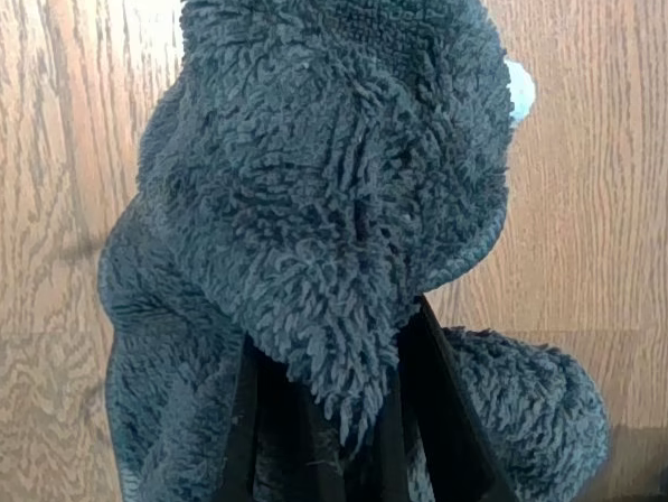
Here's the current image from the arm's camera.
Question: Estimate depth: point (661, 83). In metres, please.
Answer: 0.483 m

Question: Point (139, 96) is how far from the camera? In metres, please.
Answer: 0.466 m

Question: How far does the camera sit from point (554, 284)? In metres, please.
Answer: 0.526 m

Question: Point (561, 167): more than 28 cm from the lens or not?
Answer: Yes

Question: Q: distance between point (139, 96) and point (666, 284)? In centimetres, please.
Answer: 37.9 cm

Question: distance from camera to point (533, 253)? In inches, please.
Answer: 20.4 in

